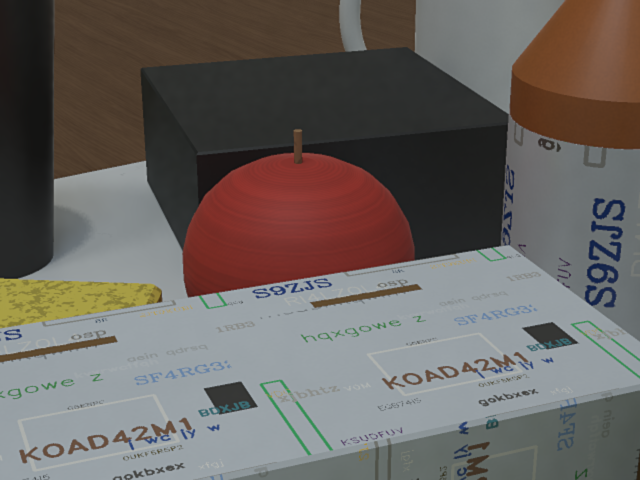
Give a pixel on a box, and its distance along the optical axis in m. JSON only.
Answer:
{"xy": [342, 119], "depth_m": 0.458}

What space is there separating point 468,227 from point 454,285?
0.198 metres

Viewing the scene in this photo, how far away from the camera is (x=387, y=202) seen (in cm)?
36.9

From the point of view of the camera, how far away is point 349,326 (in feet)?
0.826

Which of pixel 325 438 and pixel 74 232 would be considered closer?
pixel 325 438

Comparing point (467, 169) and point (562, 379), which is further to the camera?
point (467, 169)

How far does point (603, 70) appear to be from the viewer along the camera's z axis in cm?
33.7

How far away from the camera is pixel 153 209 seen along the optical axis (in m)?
0.519

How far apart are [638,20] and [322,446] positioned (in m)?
0.182

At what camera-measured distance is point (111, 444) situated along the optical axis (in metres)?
0.211

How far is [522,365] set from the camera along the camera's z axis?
236 mm

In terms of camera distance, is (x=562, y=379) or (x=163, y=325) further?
(x=163, y=325)

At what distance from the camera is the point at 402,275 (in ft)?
0.902

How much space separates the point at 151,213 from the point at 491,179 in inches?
5.74

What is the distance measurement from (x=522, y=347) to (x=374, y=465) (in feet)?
0.154

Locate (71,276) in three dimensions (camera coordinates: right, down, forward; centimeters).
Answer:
(-9.2, 1.4, 45.6)

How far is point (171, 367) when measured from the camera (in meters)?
0.236

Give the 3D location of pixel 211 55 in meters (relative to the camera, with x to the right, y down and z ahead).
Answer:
(-0.357, -0.607, 4.032)
